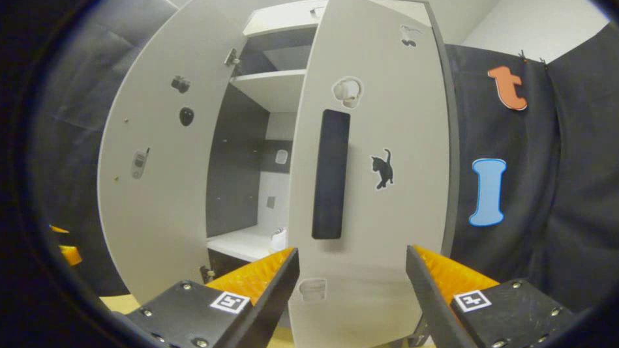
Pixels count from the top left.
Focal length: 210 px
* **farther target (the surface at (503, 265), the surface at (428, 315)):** surface at (503, 265)
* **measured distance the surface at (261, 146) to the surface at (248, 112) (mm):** 151
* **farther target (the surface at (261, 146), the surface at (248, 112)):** surface at (261, 146)
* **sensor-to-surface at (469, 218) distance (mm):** 617
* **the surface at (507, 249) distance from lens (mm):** 527
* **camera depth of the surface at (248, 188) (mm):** 650
